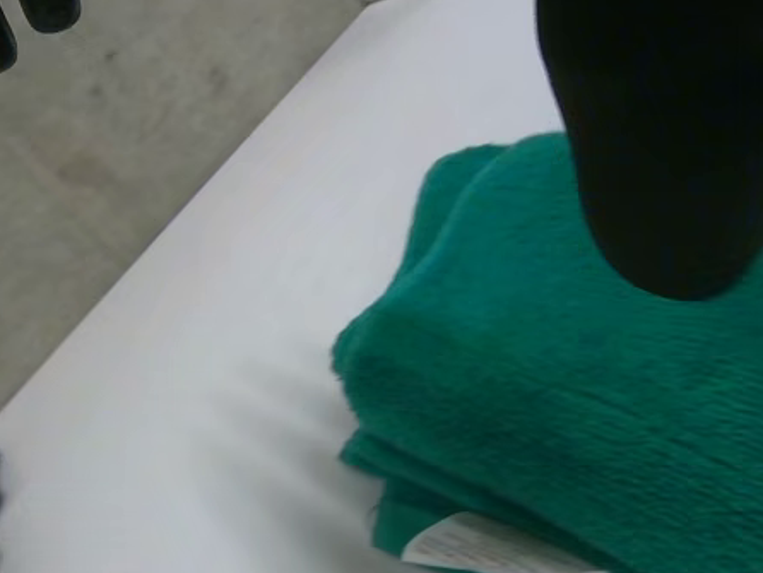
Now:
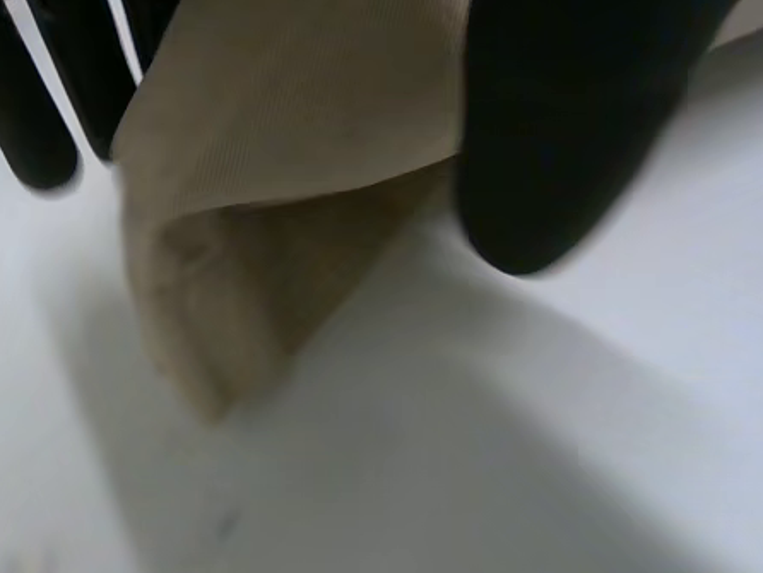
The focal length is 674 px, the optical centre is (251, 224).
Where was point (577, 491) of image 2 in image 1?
out of view
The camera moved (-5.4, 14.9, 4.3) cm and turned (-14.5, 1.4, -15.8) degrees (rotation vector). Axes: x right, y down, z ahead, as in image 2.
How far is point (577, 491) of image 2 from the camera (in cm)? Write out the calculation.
Match in image 1: out of view, so can't triangulate
Estimated depth ≈ 10.6 cm
